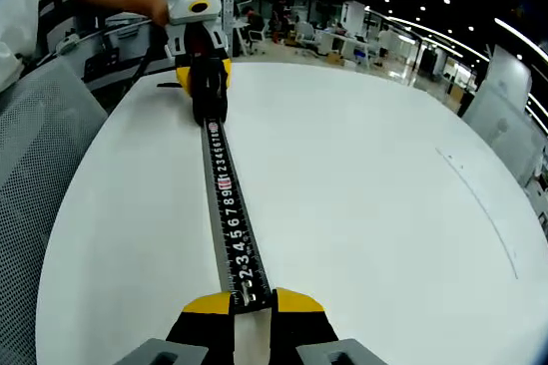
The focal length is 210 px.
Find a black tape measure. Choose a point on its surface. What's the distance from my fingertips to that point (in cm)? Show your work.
Where the fingertips would meet: pixel (260, 281), depth: about 12.5 cm
Black tape measure: pixel (242, 271), depth: about 12.4 cm
Ahead = object depth - fingertip depth = 12.4 - 12.5 = -0.1 cm
Right of the fingertips: about -1.2 cm
Down from the fingertips: about -0.8 cm
Straight-line distance = sqrt(ahead^2 + right^2 + down^2) = sqrt((-0.1)^2 + (-1.2)^2 + (-0.8)^2) = 1.4 cm
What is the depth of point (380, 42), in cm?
384.9
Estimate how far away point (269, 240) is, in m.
0.15
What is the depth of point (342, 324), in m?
0.11
